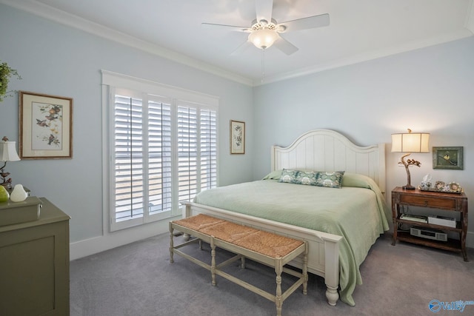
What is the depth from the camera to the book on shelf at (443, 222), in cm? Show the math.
Edge pixels: (427, 218), (456, 223)
Real size across the view ≈ 35.7 cm
Apparent size = sqrt((456 - 427)^2 + (223 - 218)^2) = 29 px
Focal length ≈ 240 px
Distance = focal length * real size / apparent size = 240 * 35.7 / 29 = 295.4 cm
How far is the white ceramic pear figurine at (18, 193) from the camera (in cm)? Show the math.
Edge pixels: (9, 195), (28, 195)
Real size across the view ≈ 12.0 cm
Apparent size = 28 - 9 = 19 px
Distance = focal length * real size / apparent size = 240 * 12.0 / 19 = 151.6 cm
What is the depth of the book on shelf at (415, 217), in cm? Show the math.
Edge pixels: (400, 216), (427, 219)
Real size across the view ≈ 35.9 cm
Apparent size = sqrt((427 - 400)^2 + (219 - 216)^2) = 27 px
Distance = focal length * real size / apparent size = 240 * 35.9 / 27 = 319.1 cm
